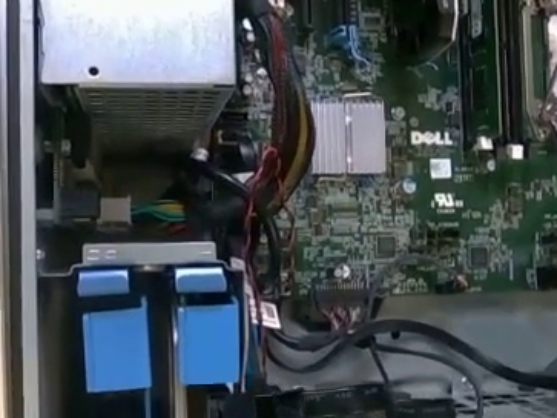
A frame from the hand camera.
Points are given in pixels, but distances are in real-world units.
Prompt: So how far is point (62, 163) from point (88, 375)? Answer in a sentence.
Response: In the real scene, point (62, 163) and point (88, 375) are separated by 7.5 cm, point to point.

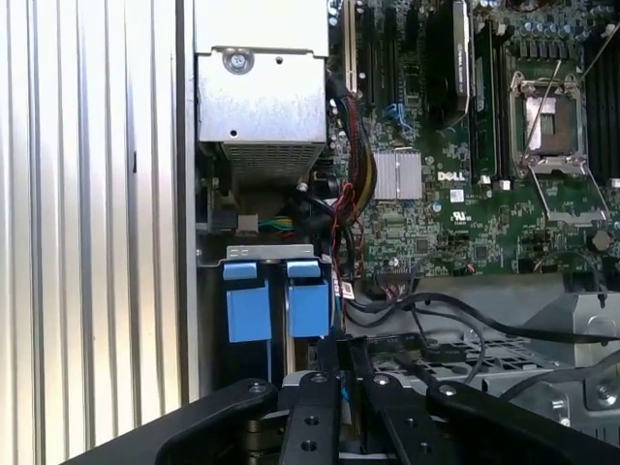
Prompt: So how far is point (86, 261) from point (326, 327)? Answer in a sentence.
Response: In the real scene, point (86, 261) and point (326, 327) are separated by 23.7 cm, point to point.

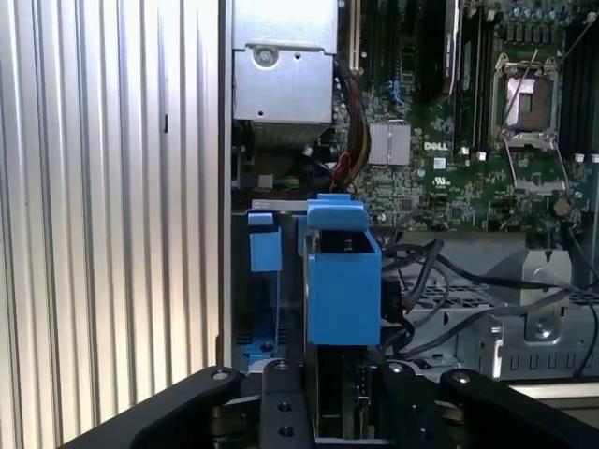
Prompt: So how far is point (115, 111) from point (364, 302)? Answer in a sentence.
Response: In the real scene, point (115, 111) and point (364, 302) are separated by 36.6 cm, point to point.

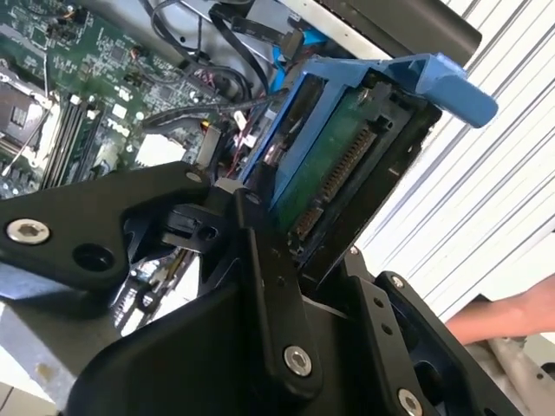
Prompt: So how far is point (291, 331) from point (393, 237)? Answer in a sentence.
Response: In the real scene, point (291, 331) and point (393, 237) are separated by 38.7 cm, point to point.

